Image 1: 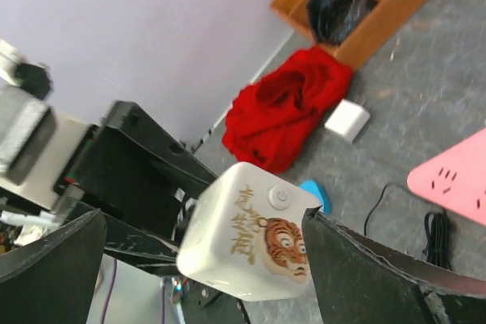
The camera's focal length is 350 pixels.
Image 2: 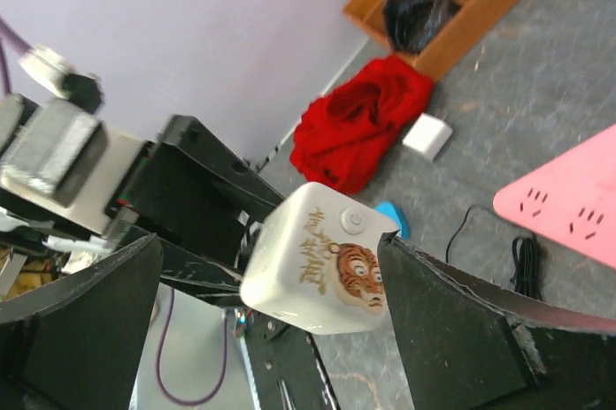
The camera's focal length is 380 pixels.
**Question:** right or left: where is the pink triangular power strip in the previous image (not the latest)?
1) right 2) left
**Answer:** 1

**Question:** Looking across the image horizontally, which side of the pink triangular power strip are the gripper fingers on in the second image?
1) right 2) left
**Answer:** 2

